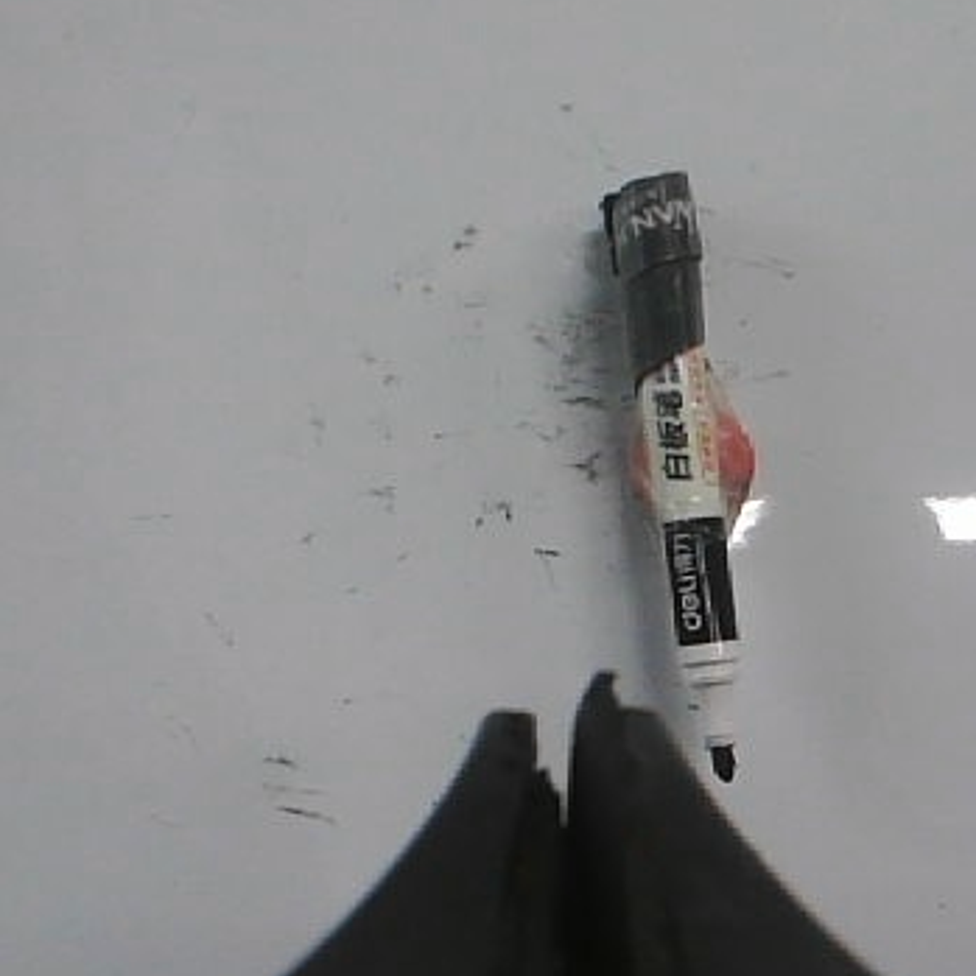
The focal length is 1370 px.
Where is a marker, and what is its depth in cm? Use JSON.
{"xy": [697, 460], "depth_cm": 30.8}
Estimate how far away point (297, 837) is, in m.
0.329
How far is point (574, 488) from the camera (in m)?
0.335
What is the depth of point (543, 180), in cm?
34.3
